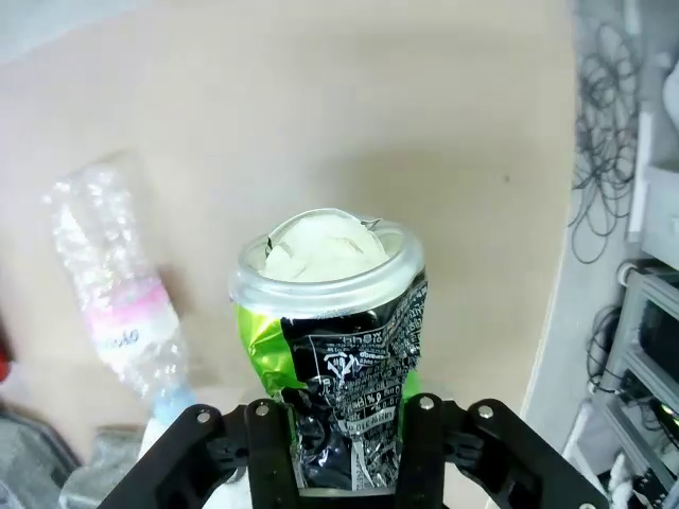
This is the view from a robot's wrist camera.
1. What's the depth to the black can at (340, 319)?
Estimated at 10 cm.
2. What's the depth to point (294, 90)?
Estimated at 19 cm.
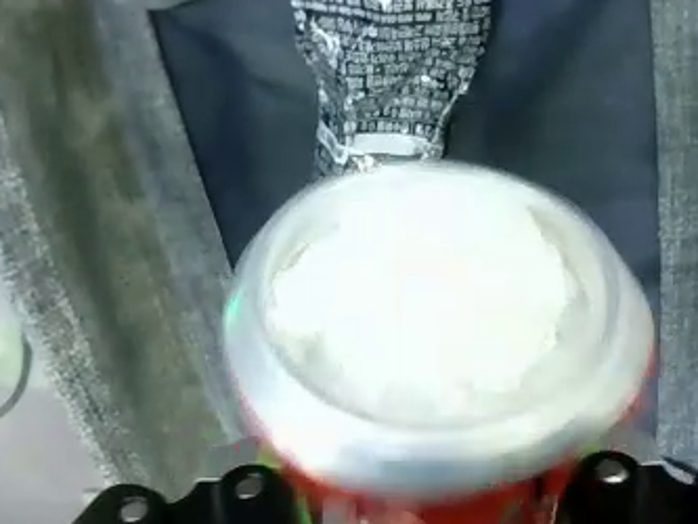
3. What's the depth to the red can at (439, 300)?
Estimated at 11 cm.
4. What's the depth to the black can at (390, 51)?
Estimated at 19 cm.
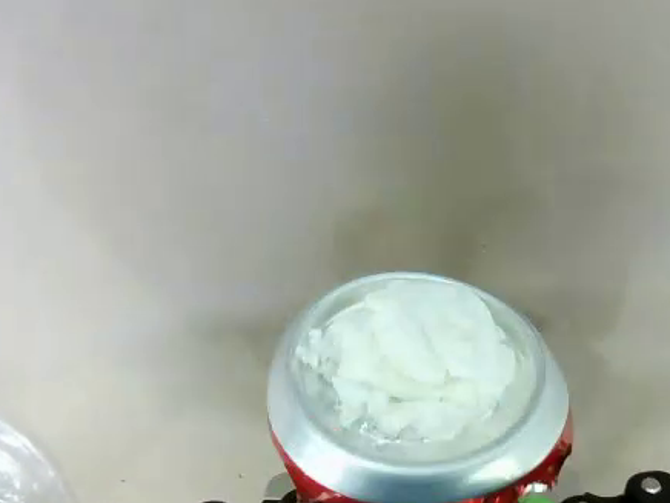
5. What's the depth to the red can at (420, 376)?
Estimated at 10 cm.
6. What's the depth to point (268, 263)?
Estimated at 13 cm.
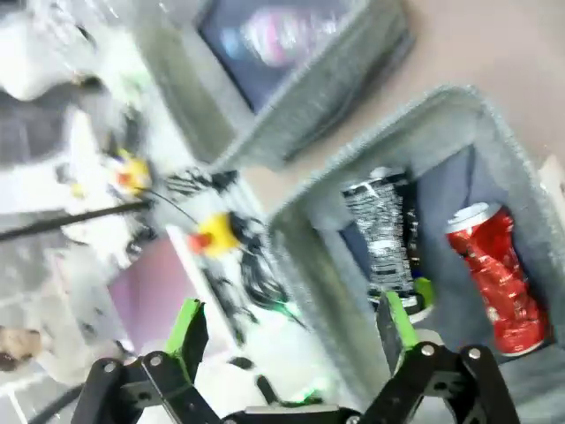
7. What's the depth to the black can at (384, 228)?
Estimated at 24 cm.
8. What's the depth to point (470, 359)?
Estimated at 8 cm.
